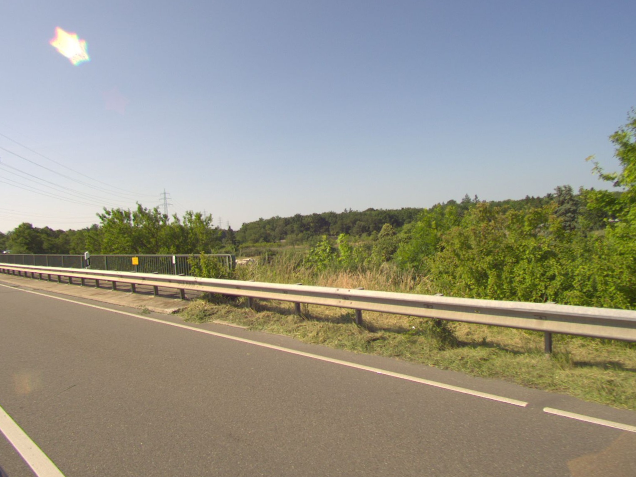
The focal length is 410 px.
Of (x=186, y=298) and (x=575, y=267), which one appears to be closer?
(x=575, y=267)

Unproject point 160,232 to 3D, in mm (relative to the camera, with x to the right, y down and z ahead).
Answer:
(-11957, -424, 30839)

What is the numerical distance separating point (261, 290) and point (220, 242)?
1036 inches

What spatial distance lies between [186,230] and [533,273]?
25808mm

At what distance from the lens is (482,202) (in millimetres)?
8423

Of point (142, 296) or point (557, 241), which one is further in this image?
point (142, 296)

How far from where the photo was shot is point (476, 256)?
848cm

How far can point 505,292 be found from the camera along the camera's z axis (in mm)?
7620

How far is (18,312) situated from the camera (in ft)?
31.6

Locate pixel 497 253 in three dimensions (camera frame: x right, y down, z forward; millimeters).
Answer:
(3620, 294, 8631)

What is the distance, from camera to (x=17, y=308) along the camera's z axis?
10.3 metres

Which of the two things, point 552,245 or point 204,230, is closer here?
point 552,245

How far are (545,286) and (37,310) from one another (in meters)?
11.3

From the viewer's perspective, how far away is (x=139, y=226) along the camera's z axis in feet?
97.3

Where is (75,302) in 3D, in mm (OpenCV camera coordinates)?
(-6796, 1753, 11267)

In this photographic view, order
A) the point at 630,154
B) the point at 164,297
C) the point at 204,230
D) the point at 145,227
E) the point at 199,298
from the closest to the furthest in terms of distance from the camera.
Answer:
1. the point at 630,154
2. the point at 199,298
3. the point at 164,297
4. the point at 145,227
5. the point at 204,230

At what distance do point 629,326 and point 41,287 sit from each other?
1814 cm

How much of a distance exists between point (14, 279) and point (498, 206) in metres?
22.5

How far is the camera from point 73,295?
12821 millimetres

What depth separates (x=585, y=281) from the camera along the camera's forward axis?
22.9 ft

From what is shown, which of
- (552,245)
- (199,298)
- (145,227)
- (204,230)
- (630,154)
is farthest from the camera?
(204,230)

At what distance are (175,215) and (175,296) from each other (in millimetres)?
24615

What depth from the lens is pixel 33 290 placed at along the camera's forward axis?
15330mm
